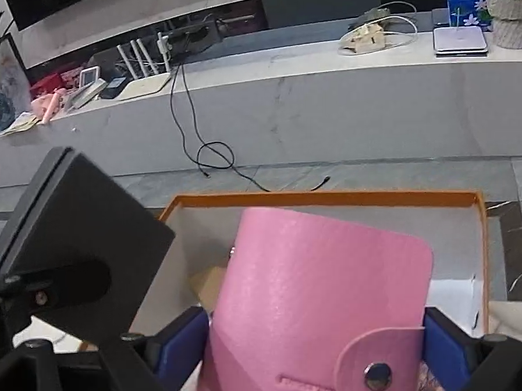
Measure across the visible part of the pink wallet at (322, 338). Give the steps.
True size ≈ 6.4 cm
Edges: (212, 319), (420, 355)
Apparent size = √((420 − 212)² + (355 − 319)²) = 211 px
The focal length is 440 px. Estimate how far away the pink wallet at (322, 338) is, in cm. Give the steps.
Distance = focal length × true size ÷ apparent size = 440 × 6.4 ÷ 211 = 13.3 cm
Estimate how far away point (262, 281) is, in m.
0.129
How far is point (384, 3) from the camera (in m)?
1.290
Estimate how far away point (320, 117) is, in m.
1.256
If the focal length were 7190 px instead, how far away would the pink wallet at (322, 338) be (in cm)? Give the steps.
Distance = focal length × true size ÷ apparent size = 7190 × 6.4 ÷ 211 = 218.1 cm
